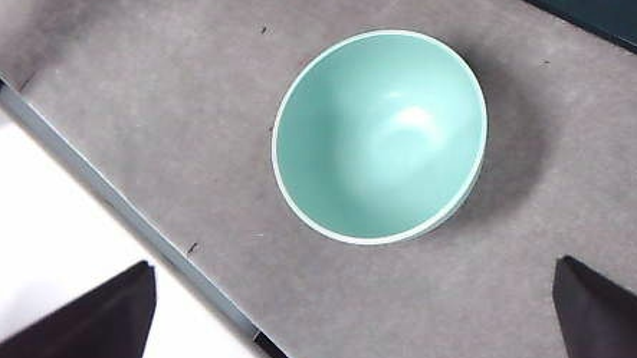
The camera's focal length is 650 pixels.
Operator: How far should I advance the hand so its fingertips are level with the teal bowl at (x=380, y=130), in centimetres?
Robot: The teal bowl at (x=380, y=130) is 26.4 cm ahead.
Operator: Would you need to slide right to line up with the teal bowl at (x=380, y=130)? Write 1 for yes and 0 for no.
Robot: 1
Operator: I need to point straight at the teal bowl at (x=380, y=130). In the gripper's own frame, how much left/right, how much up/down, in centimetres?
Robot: Go 1.5 cm to the right and 7.4 cm down.
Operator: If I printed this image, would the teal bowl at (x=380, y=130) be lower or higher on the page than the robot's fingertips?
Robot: The teal bowl at (x=380, y=130) is higher in the image.
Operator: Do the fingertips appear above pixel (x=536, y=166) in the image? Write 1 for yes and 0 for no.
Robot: 0.
